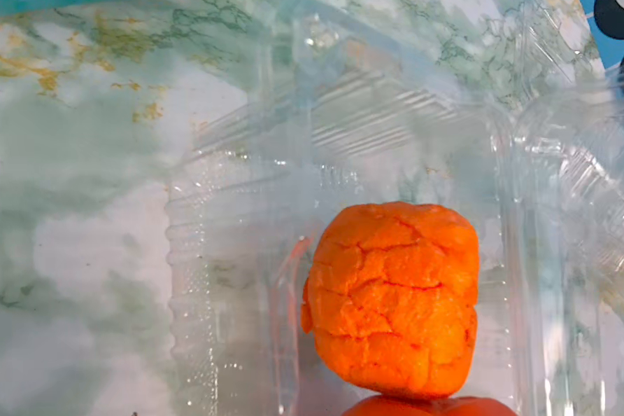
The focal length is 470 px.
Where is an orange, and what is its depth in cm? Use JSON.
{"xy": [391, 288], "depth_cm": 14.6}
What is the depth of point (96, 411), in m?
0.148
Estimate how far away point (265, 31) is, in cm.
22.3
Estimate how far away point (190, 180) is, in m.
0.185
